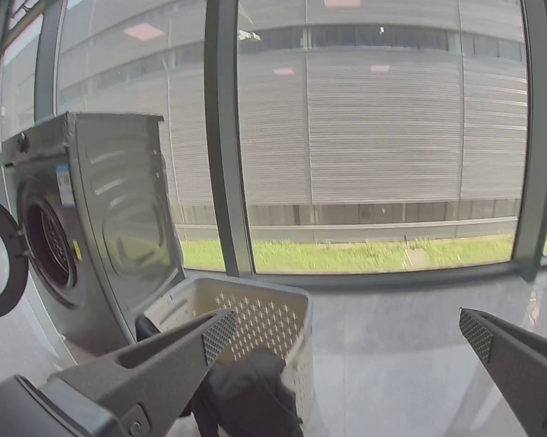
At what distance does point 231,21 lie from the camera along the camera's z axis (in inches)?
34.20

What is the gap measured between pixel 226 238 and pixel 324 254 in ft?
1.558

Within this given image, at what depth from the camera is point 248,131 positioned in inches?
41.79

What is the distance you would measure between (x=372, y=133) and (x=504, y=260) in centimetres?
105.3

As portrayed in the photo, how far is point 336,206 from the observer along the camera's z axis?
1080mm

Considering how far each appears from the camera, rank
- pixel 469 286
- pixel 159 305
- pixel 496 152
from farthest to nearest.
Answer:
pixel 469 286 > pixel 496 152 > pixel 159 305

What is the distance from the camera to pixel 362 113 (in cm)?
89.6

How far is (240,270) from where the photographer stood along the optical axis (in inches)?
46.52

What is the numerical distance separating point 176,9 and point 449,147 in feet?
4.926

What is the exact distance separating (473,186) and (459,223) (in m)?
0.198

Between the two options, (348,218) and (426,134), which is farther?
(348,218)

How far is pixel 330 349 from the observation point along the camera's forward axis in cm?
80.4

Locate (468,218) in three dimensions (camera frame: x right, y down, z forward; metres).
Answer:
(0.933, 0.021, 0.922)

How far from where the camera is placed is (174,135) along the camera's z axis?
3.801 feet

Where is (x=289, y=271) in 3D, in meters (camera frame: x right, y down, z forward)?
(0.076, 0.277, 1.272)

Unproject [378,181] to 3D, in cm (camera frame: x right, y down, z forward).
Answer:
(45.5, -16.0, 98.1)

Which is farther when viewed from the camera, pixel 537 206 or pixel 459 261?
pixel 459 261

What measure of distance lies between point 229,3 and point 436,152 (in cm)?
113.3

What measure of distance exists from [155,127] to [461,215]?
1.383 m

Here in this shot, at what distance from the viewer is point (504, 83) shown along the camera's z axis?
64.3 cm

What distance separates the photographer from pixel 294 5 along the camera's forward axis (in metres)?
0.801

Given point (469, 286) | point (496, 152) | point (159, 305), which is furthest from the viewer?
point (469, 286)

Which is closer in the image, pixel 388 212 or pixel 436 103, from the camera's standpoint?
pixel 436 103
